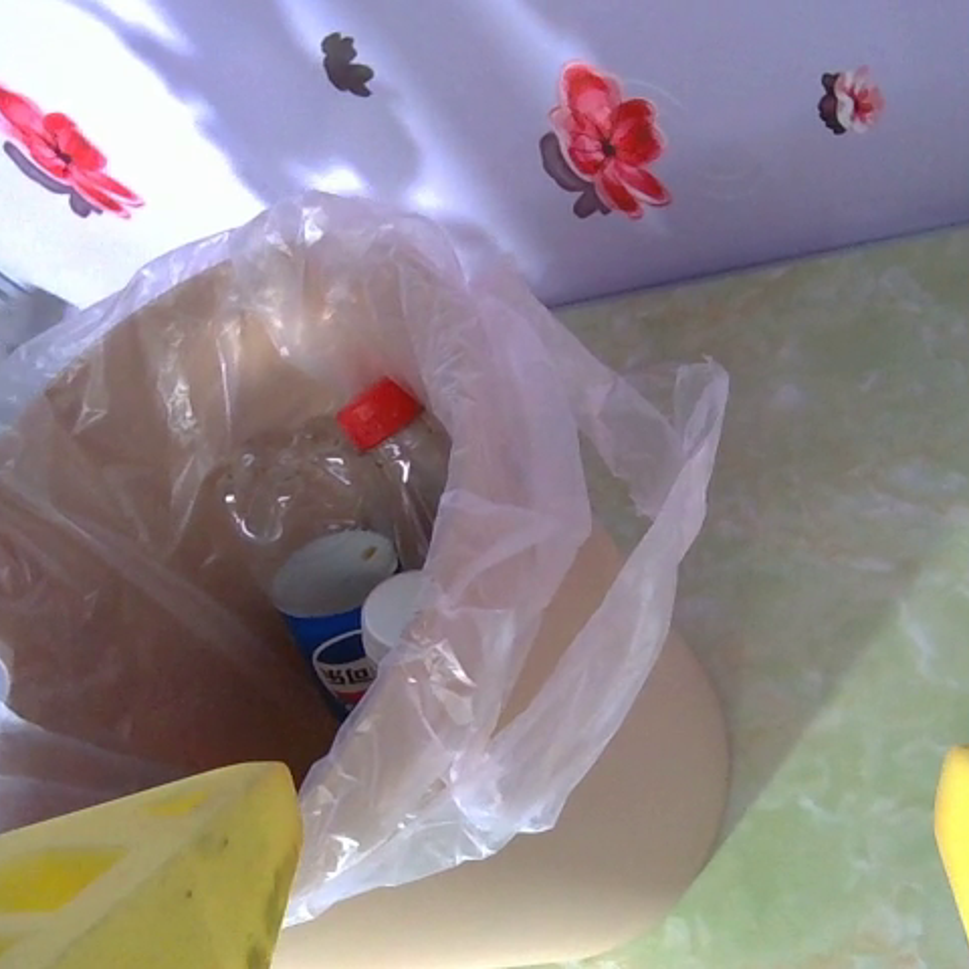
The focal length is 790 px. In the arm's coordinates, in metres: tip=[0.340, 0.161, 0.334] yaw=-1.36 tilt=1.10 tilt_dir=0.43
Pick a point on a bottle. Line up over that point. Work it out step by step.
Bottle: at (297, 499)
Spot straight below the gripper: (917, 964)
Gap right in the picture ≈ -0.177 m
Gap up in the picture ≈ 0.154 m
Picture right, in the arm's axes = (cos(yaw), sin(yaw)) = (cos(-1.36), sin(-1.36)) = (0.209, -0.978)
Picture up, in the arm's axes = (-sin(yaw), cos(yaw)) = (0.978, 0.209)
Move = gap right · picture right + gap up · picture up = -0.177 · (0.209, -0.978) + 0.154 · (0.978, 0.209) = (0.114, 0.205) m
New position = tip + move = (0.340, 0.161) + (0.114, 0.205) = (0.454, 0.366) m
Distance to move = √(0.114² + 0.205²) = 0.235 m
Lined up before the move (within 0.02 m)? 0.235 ≥ 0.02, so no
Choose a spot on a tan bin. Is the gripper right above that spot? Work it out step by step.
Tan bin: at (651, 822)
Spot straight below the gripper: (917, 964)
Gap right in the picture ≈ -0.083 m
Gap up in the picture ≈ 0.050 m
Picture right, in the arm's axes = (cos(yaw), sin(yaw)) = (cos(-1.36), sin(-1.36)) = (0.209, -0.978)
Picture up, in the arm's axes = (-sin(yaw), cos(yaw)) = (0.978, 0.209)
Move = gap right · picture right + gap up · picture up = -0.083 · (0.209, -0.978) + 0.050 · (0.978, 0.209) = (0.032, 0.092) m
New position = tip + move = (0.340, 0.161) + (0.032, 0.092) = (0.372, 0.253) m
Distance to move = √(0.032² + 0.092²) = 0.097 m
Lined up (within 0.02 m)? 0.097 ≥ 0.02, so no
